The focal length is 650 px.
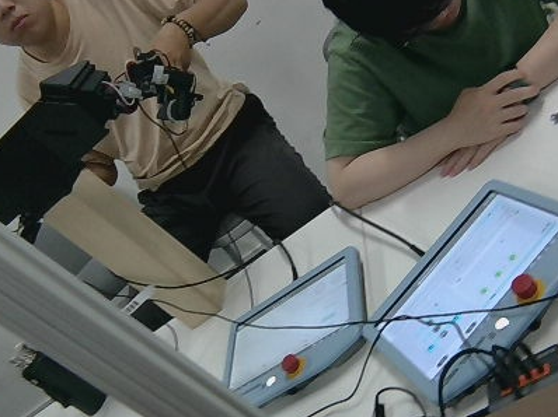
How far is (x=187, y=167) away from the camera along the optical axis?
1.661 meters

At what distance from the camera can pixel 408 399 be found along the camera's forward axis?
0.826 metres

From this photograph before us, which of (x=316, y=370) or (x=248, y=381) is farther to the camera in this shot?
(x=248, y=381)

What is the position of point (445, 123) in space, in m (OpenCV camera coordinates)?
(0.278, -0.142, 1.079)

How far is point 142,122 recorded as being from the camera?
1.651 meters

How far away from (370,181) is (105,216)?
511mm

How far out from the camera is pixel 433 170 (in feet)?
3.712

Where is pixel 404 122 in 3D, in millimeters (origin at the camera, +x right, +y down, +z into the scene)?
(248, -170, 1278)

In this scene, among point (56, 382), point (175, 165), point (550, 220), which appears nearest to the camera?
point (550, 220)

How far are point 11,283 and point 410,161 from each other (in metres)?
0.773

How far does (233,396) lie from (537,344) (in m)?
0.375

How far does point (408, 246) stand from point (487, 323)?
0.282 metres

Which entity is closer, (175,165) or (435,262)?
(435,262)

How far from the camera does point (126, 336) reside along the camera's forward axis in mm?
531

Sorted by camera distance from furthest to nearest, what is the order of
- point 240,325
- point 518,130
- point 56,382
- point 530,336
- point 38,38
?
point 38,38
point 56,382
point 240,325
point 518,130
point 530,336

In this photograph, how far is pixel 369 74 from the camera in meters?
1.180

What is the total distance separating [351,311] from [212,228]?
0.784 meters

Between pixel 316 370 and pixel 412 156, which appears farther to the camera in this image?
pixel 412 156

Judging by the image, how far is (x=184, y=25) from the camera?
1.483 meters

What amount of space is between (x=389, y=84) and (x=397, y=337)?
0.510 metres

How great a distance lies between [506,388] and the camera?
27.51 inches

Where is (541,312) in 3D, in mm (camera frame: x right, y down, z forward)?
(306, 122, 747)

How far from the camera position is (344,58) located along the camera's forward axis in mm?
1187
